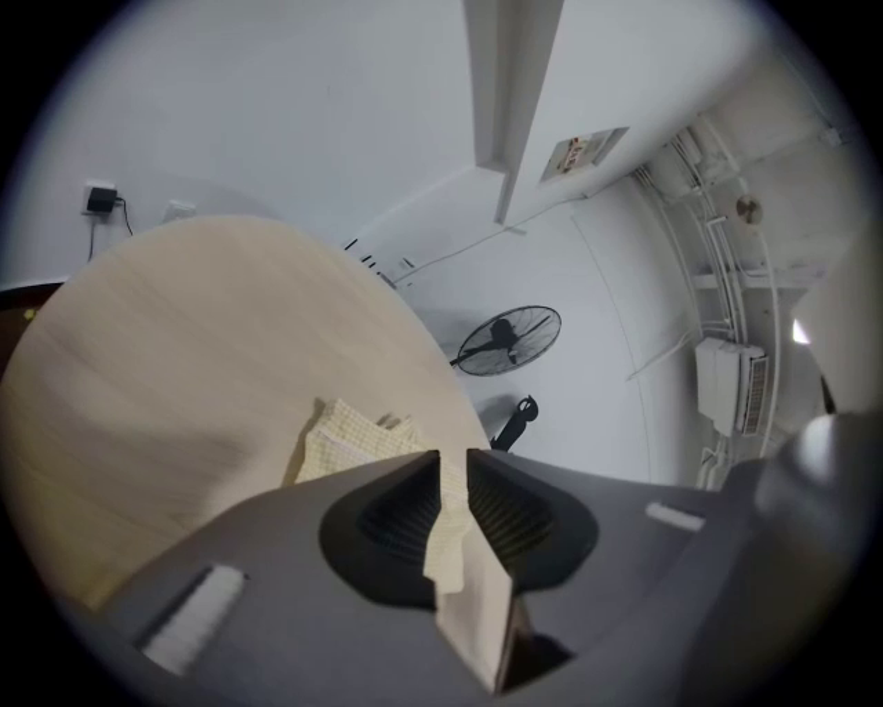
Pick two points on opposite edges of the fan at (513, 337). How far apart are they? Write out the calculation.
Actual span ~ 76.4 cm
Opposite edges: (460, 365), (559, 315)
Span in pixels = sqrt((559 - 460)**2 + (365 - 315)**2) = 111 px
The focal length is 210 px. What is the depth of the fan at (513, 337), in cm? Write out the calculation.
Distance = focal length * actual span / span in pixels = 210 * 76.4 / 111 = 144.5 cm
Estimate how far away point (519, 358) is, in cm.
158.7
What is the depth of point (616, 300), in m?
1.548
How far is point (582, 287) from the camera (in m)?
1.573
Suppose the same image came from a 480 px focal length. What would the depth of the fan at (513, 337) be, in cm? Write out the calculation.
Distance = focal length * actual span / span in pixels = 480 * 76.4 / 111 = 330.4 cm
